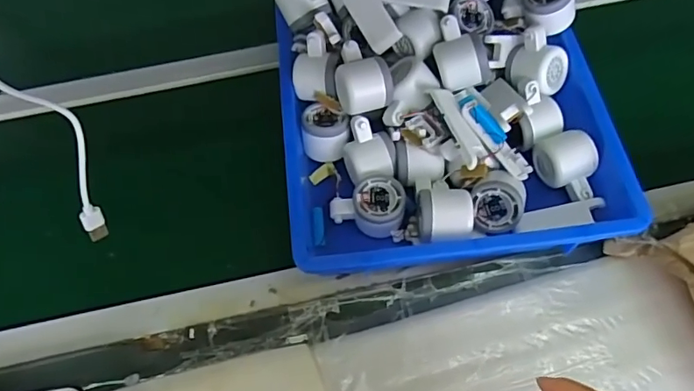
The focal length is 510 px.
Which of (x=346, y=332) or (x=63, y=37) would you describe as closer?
(x=346, y=332)

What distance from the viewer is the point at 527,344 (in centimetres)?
53.1

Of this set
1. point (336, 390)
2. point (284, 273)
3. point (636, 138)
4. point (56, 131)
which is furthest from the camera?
point (636, 138)

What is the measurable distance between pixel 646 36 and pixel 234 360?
3.812 feet

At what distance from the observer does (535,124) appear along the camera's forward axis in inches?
23.21

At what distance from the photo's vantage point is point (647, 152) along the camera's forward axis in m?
1.244

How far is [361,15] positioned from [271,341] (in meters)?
0.393

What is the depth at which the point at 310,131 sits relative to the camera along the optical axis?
599 mm

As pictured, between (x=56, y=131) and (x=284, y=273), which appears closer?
(x=284, y=273)

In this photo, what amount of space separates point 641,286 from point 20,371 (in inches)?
25.75

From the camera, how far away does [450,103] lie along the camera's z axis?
568 millimetres

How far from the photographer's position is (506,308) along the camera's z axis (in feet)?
1.792

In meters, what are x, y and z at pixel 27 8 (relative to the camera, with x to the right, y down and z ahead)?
(-0.524, -0.307, 0.833)

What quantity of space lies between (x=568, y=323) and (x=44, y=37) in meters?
0.913

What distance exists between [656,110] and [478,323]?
947 mm

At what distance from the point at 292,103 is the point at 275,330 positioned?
263 mm

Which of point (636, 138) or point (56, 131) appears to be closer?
point (56, 131)

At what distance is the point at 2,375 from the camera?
525mm

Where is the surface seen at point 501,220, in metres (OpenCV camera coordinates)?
(0.167, 0.027, 0.548)

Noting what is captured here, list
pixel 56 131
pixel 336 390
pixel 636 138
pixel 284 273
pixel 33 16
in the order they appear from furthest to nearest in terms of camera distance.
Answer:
pixel 636 138 → pixel 33 16 → pixel 56 131 → pixel 284 273 → pixel 336 390

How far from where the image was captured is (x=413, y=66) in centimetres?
58.4

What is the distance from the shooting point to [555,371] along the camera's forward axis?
20.45 inches

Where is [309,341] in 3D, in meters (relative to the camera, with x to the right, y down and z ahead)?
(-0.039, 0.155, 0.538)
